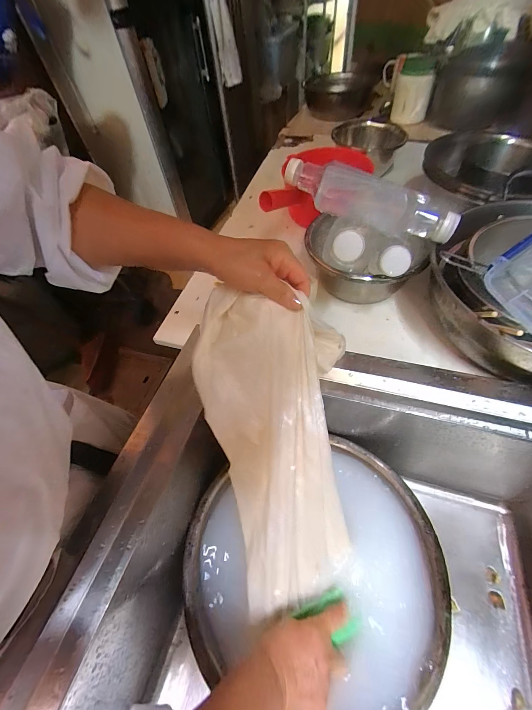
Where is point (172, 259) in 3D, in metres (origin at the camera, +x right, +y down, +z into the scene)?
(-0.095, -0.097, 0.289)

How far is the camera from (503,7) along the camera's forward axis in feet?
2.74

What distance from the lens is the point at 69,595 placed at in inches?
10.82

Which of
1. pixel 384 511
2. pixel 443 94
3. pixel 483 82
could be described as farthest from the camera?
pixel 443 94

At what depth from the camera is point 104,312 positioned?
1.47 meters

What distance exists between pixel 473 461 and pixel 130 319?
4.996 feet

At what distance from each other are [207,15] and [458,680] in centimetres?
239.3

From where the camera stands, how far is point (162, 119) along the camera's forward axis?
1.42 m

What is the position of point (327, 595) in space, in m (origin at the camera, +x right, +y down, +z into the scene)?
(0.083, 0.321, 0.382)

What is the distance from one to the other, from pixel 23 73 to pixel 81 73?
0.30 meters

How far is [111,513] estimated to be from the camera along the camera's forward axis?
31.5 cm

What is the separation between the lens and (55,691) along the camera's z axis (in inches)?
9.53

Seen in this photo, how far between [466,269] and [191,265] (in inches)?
13.79

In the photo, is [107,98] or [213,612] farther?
[107,98]

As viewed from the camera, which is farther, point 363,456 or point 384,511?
point 363,456

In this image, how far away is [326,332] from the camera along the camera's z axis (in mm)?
393

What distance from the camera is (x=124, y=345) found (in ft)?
4.86

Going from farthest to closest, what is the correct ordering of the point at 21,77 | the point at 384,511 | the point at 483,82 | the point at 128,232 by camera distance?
the point at 21,77, the point at 483,82, the point at 384,511, the point at 128,232

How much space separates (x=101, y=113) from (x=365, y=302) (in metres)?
1.64

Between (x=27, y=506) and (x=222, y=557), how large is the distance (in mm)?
316

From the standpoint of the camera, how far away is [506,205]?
480 mm

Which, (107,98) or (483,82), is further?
(107,98)

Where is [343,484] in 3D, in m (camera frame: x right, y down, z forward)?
(0.124, 0.207, 0.455)
